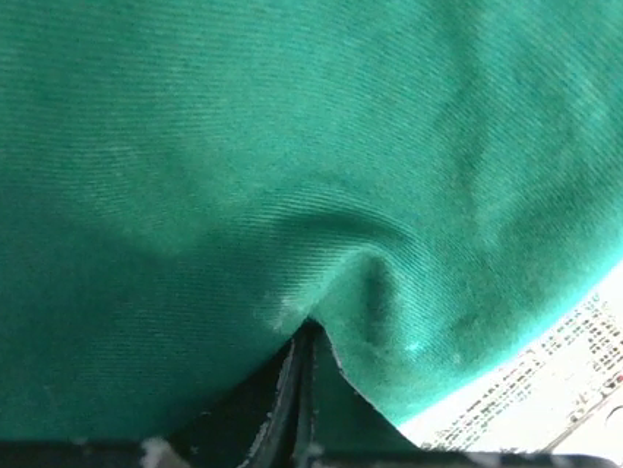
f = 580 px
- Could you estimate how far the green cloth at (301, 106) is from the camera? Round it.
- 11 centimeters
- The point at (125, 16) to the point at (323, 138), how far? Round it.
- 4 centimeters
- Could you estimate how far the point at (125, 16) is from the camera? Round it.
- 9 centimeters
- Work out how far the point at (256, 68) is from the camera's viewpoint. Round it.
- 10 centimeters
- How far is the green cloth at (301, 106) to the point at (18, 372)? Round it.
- 8 centimeters
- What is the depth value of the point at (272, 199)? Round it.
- 11 centimeters
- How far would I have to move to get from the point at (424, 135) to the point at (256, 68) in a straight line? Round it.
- 4 centimeters
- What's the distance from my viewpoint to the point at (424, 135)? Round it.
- 11 centimeters
